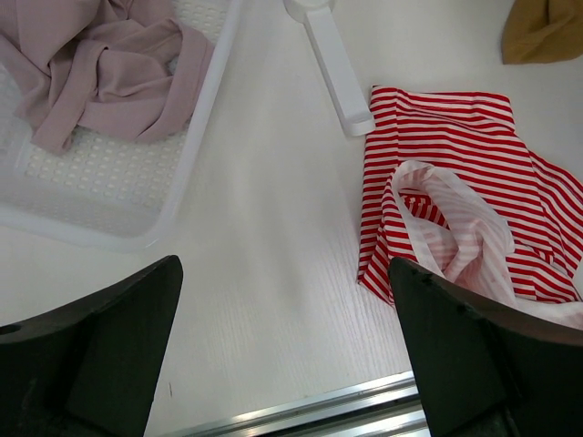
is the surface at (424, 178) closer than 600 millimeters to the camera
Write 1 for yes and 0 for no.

1

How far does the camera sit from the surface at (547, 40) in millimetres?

About 408 millimeters from the camera.

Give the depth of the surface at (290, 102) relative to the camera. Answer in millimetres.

Looks like 411 millimeters.

